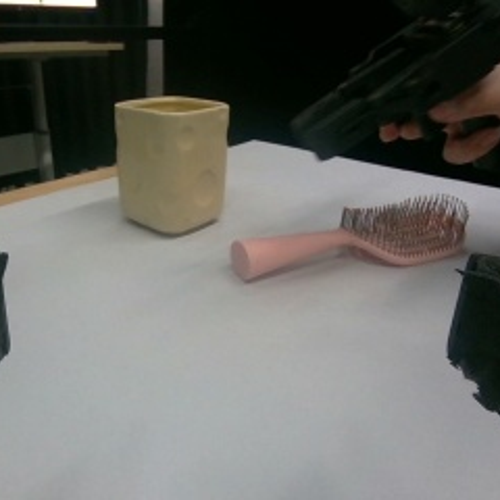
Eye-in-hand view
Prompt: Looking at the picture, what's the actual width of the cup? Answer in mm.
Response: ~99mm

